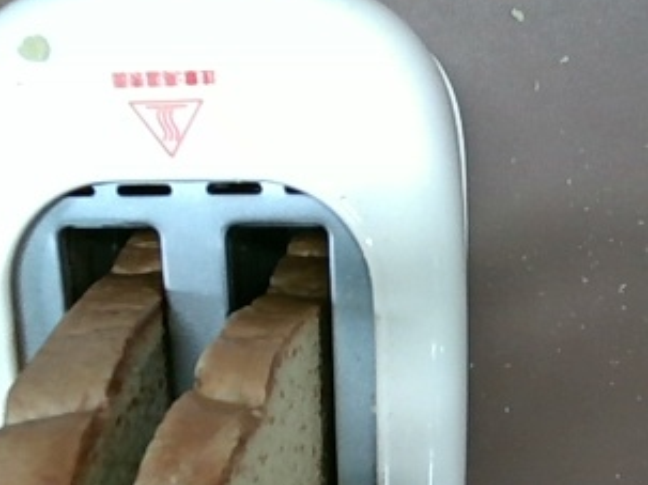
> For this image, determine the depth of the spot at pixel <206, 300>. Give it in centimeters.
21.4 cm
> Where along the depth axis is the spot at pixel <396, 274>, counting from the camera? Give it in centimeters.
20.1 cm
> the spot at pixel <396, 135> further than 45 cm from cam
no
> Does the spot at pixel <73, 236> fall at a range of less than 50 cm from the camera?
yes
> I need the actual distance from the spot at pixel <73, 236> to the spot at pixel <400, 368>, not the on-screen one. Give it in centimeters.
9.0 cm
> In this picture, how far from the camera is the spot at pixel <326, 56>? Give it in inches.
7.8 in
